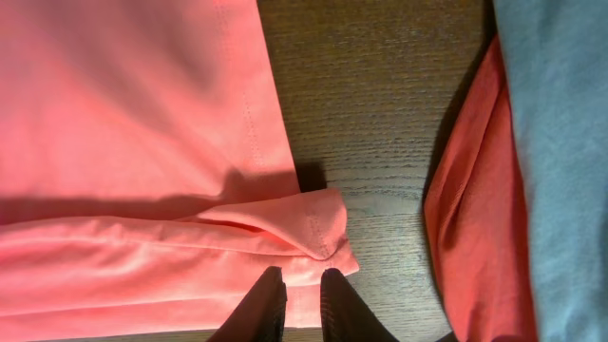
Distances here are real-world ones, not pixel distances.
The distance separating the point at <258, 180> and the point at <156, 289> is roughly 9 centimetres.
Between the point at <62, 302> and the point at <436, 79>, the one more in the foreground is the point at <436, 79>.
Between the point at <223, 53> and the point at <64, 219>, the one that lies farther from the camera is the point at <64, 219>.
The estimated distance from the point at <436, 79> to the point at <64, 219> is 21 centimetres.
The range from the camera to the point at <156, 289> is 17 centimetres.
